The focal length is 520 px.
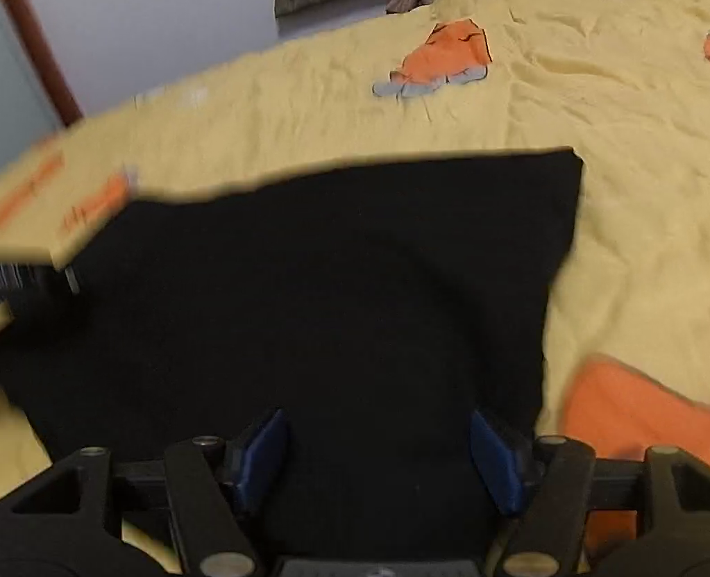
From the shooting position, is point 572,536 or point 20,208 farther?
point 20,208

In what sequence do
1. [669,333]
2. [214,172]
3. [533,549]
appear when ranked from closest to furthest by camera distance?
[533,549], [669,333], [214,172]

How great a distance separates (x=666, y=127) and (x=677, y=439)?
0.205 meters

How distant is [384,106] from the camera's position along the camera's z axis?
380 mm

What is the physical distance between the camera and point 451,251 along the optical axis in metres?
0.192

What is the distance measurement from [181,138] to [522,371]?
44.9 centimetres

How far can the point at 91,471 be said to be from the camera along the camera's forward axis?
0.080 meters

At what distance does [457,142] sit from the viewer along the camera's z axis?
0.302 metres

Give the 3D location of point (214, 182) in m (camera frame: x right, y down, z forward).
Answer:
(-0.106, -0.079, 0.374)

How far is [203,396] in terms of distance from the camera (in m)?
0.174

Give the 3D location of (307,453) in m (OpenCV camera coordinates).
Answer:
(-0.014, 0.048, 0.146)

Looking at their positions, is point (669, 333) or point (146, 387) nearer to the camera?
point (669, 333)

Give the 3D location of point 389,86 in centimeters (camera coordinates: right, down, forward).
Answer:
(2.8, -17.0, 41.1)

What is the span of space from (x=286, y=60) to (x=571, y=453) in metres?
0.621

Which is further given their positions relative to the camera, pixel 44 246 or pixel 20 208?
pixel 20 208

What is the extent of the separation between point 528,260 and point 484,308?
0.036 meters

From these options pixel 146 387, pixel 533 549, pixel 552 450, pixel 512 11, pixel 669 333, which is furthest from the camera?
pixel 512 11

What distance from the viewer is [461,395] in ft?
0.480

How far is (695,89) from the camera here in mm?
273

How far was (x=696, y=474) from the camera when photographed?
0.073 m

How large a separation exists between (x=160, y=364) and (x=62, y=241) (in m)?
0.296

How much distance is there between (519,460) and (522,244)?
0.398ft

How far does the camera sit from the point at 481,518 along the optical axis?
12.1cm
